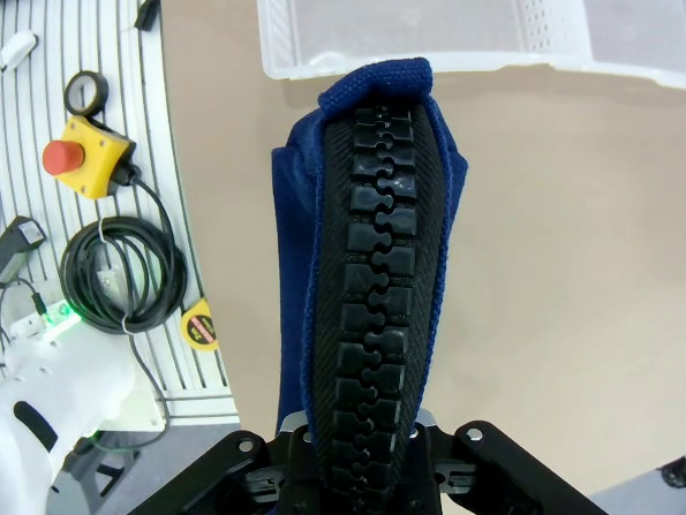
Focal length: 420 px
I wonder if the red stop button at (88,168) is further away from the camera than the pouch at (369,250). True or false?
True
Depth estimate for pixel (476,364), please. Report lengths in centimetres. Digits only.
36.5
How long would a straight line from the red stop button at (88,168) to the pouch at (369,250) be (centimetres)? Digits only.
44.0
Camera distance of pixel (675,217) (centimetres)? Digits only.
32.8
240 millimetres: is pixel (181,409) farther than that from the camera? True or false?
True
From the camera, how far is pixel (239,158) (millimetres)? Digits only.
321
